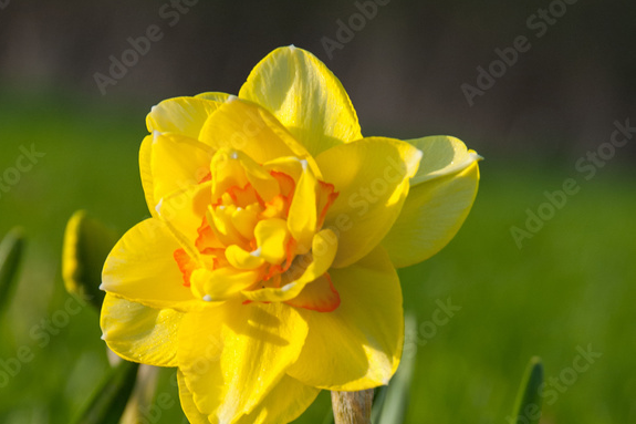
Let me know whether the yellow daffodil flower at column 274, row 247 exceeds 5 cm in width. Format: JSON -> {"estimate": true}
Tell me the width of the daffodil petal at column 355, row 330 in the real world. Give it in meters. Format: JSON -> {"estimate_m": 0.036}
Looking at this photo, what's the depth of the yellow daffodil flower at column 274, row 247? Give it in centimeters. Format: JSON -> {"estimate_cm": 34.7}
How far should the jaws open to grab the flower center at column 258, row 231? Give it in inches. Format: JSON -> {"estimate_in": 1.6}
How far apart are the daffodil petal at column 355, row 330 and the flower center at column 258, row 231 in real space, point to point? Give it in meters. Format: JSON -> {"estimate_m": 0.036}
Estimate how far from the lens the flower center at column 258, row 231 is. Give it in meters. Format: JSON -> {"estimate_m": 0.349}
